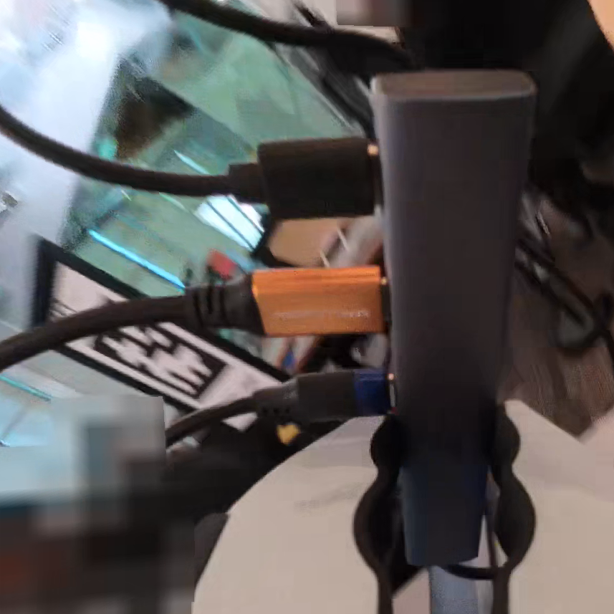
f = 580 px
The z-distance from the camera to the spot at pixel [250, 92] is 229.5 in.
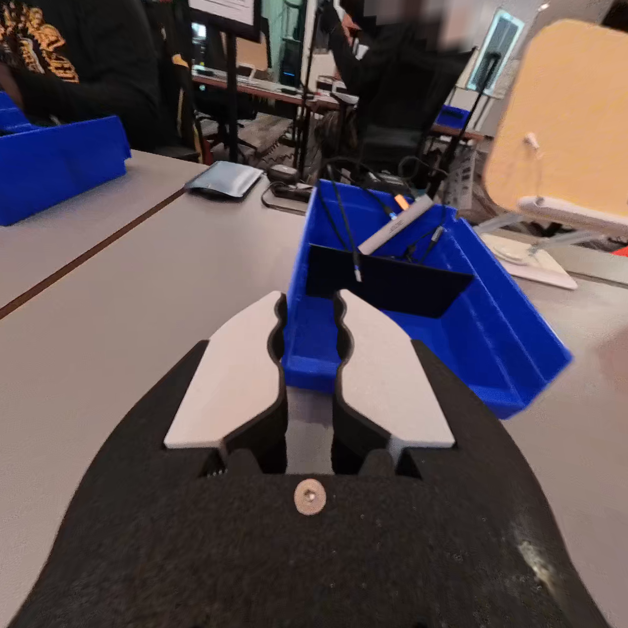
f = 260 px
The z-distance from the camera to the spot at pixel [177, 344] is 10.4 in.
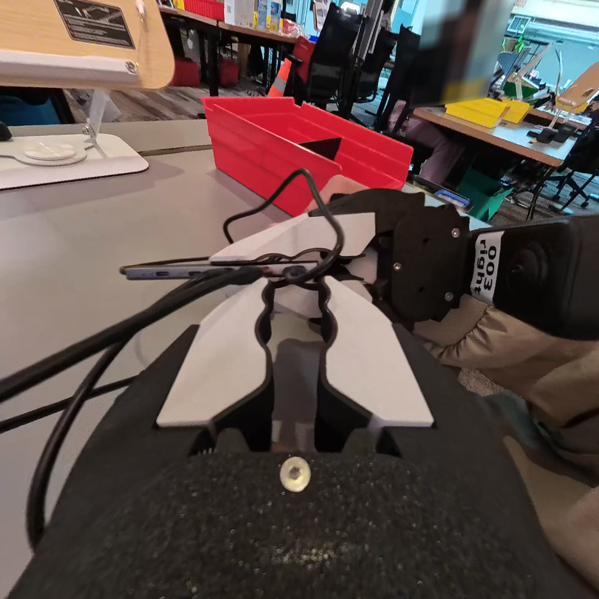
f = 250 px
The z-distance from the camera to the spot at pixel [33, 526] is 5.1 in.
